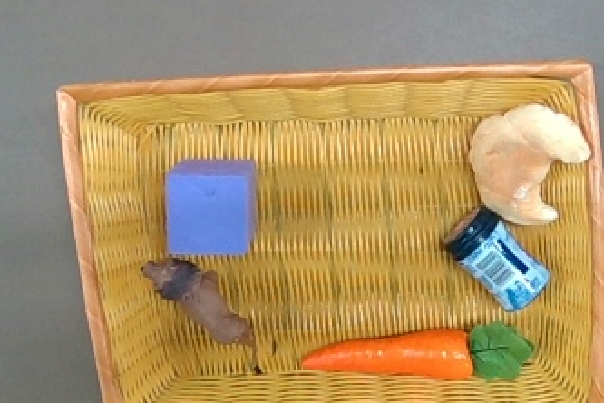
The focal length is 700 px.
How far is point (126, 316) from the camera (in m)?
0.551
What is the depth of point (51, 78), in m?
0.572
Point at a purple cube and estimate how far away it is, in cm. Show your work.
Location: (209, 193)
Edge pixels: (165, 207), (254, 207)
Apparent size = 254 - 165 = 89 px
Physical size ~ 6.6 cm
Depth = focal length * physical size / apparent size = 700 * 6.6 / 89 = 51.9 cm
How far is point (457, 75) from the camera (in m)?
0.508
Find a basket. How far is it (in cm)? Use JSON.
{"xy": [358, 149], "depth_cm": 57.4}
